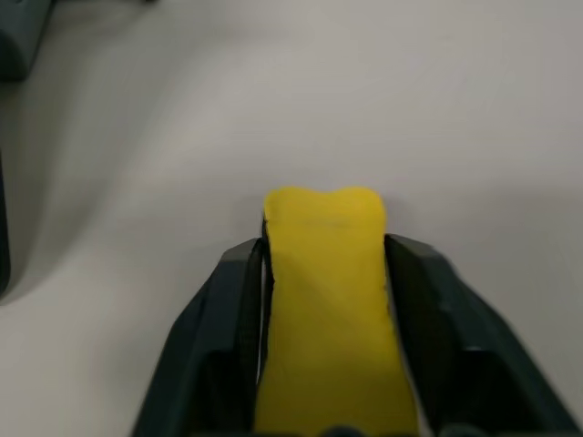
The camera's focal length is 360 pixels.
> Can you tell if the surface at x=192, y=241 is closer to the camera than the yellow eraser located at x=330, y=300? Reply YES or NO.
NO
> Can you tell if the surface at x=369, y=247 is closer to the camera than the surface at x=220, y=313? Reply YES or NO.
NO
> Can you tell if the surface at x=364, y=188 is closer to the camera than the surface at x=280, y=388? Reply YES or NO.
NO
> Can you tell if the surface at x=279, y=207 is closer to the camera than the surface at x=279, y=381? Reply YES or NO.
NO
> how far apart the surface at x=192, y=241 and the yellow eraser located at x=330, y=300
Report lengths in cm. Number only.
5.0
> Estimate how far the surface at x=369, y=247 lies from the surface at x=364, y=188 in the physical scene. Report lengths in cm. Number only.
2.3
